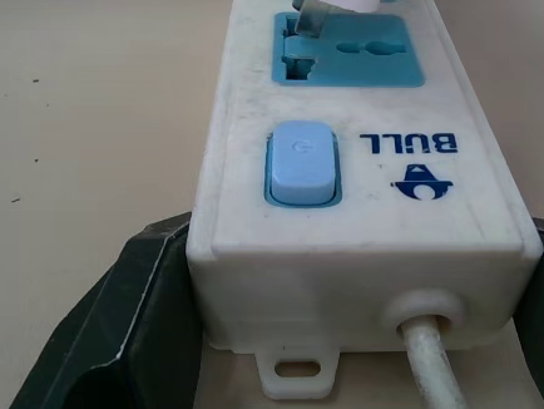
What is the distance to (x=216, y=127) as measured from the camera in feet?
0.30

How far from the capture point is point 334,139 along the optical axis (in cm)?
8.4

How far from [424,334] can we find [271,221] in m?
0.03

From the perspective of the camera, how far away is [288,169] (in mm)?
78

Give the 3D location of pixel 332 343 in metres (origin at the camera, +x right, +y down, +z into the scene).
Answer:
(0.011, 0.024, 0.087)

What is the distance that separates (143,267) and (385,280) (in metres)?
0.04

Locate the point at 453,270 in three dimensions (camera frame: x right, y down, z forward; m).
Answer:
(0.028, 0.010, 0.074)

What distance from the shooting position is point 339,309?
81 mm

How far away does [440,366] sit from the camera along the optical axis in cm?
7.5

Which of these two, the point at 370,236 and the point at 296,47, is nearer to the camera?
the point at 370,236

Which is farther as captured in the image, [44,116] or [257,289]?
[44,116]

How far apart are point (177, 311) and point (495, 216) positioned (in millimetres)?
51

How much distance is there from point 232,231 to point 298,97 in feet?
0.11

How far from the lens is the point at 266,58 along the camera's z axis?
105mm

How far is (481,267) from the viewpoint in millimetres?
74

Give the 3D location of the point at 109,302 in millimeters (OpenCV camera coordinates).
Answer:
(-21, 13, 67)

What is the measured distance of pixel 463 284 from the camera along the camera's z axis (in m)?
0.08

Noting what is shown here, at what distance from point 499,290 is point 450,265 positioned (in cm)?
1.1

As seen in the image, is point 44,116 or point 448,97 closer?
point 448,97

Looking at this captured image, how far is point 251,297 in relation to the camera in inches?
3.12
